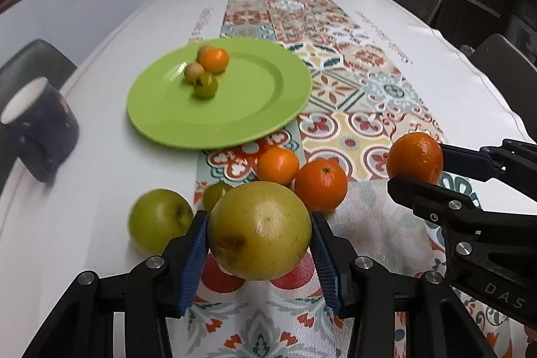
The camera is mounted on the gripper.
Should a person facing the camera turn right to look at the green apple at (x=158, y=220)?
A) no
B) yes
B
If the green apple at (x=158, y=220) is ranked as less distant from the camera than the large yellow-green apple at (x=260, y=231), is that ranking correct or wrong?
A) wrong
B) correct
A
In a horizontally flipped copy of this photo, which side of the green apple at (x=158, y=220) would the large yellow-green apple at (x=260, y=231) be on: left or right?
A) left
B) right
A
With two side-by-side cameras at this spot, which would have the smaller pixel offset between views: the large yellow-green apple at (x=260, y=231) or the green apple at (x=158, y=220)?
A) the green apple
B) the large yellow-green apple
A
